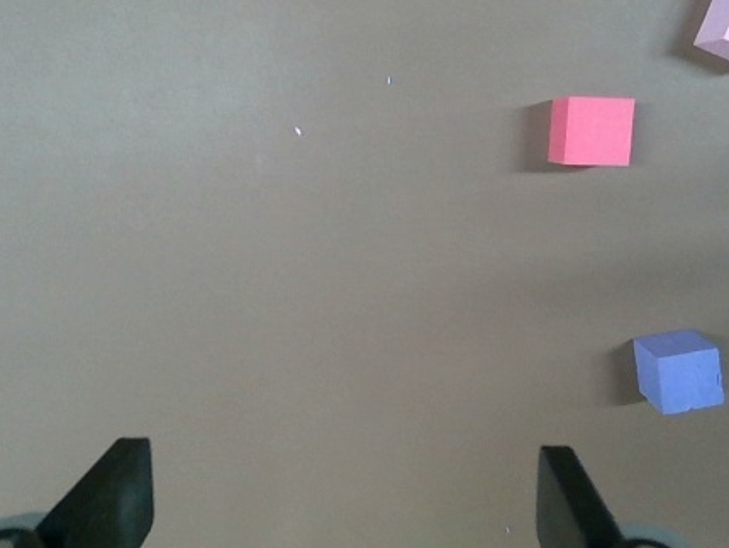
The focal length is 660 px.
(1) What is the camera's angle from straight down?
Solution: 13 deg
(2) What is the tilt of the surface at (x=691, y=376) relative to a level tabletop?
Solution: 1 deg
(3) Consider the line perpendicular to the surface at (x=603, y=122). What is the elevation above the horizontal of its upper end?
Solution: 89 deg
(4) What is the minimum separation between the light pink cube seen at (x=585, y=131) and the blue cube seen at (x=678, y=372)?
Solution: 18.3 cm
